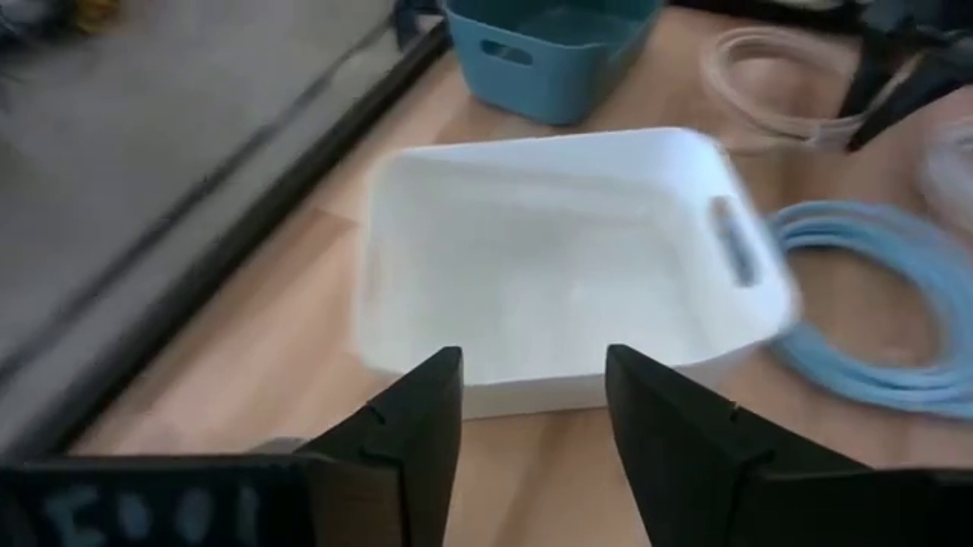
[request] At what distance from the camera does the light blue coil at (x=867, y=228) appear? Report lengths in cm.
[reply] Approximately 31.4 centimeters.
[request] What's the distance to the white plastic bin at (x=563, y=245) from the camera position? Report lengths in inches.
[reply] Somewhere near 13.0 inches.
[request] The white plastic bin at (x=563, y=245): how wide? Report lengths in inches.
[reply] Around 7.7 inches across.
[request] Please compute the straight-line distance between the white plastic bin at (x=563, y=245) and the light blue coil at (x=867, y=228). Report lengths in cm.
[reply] Straight line: 19.5 centimeters.
